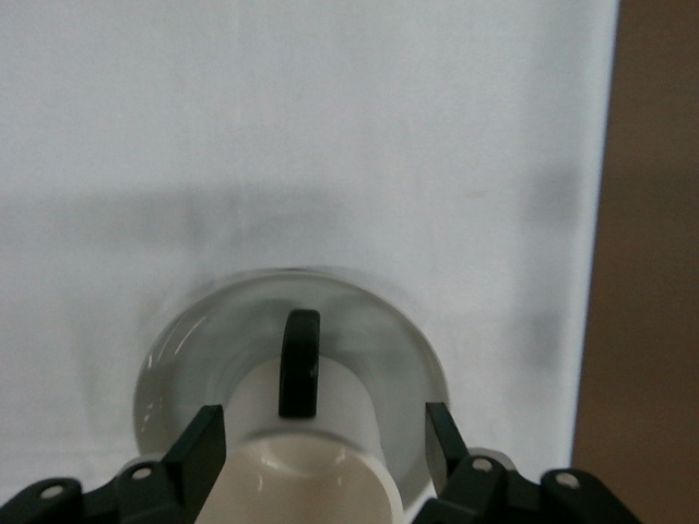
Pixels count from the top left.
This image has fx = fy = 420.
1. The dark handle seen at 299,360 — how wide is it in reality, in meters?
0.016 m
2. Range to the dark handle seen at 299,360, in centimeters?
18.6 cm
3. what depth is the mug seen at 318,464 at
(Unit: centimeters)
20.7 cm
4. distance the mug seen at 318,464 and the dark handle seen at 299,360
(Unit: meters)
0.061 m
